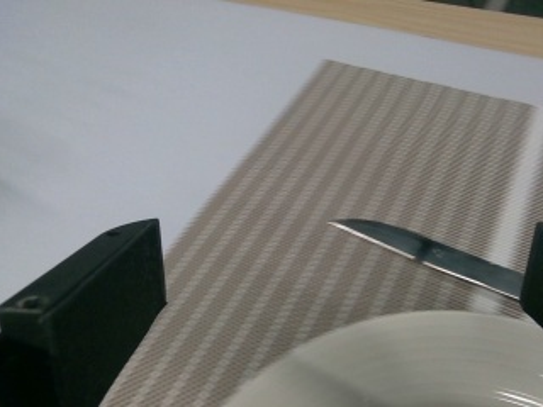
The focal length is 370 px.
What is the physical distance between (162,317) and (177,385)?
0.034 metres

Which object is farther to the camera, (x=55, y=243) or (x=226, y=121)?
(x=226, y=121)

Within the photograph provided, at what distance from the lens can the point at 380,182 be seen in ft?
0.688

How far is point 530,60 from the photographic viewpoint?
247mm

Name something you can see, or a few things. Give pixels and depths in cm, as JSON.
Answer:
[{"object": "silver knife blade", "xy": [421, 250], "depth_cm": 18.0}]

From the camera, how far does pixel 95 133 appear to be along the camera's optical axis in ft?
0.934

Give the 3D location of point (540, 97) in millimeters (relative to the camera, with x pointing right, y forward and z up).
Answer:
(176, 226, 70)

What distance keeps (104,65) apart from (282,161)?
209 millimetres

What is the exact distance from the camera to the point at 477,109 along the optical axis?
9.01 inches

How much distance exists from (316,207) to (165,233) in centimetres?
8.8

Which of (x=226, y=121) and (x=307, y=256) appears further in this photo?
(x=226, y=121)

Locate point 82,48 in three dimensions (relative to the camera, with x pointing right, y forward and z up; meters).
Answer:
(-0.177, 0.362, 0.146)

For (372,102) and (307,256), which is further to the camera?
(372,102)

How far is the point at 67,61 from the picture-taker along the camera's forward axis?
352mm

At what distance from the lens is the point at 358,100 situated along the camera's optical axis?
0.252 meters

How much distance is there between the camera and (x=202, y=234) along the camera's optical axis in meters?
0.213

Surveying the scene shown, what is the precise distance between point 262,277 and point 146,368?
0.220ft

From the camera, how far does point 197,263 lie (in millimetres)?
203
